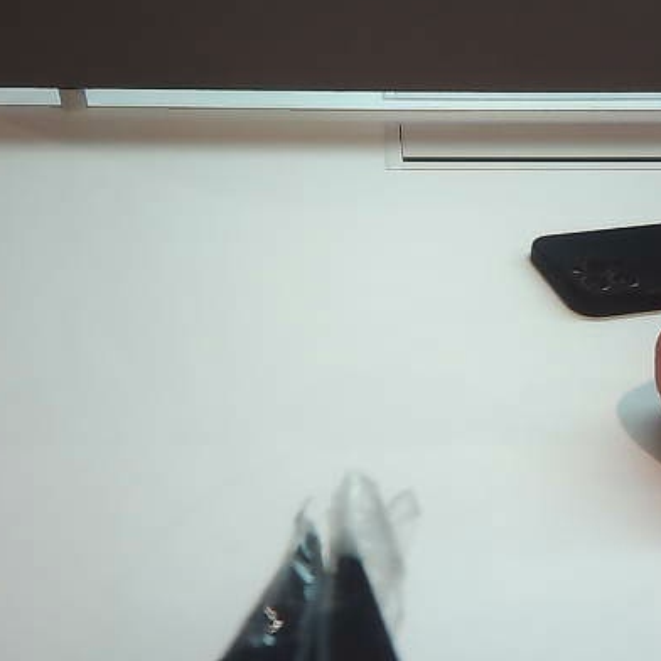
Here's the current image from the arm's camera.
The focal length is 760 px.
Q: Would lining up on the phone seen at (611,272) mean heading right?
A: Yes
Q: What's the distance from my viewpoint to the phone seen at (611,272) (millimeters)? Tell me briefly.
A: Somewhere near 451mm.
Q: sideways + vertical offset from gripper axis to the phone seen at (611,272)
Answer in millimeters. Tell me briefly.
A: You'd move 131mm to the right and 146mm down.
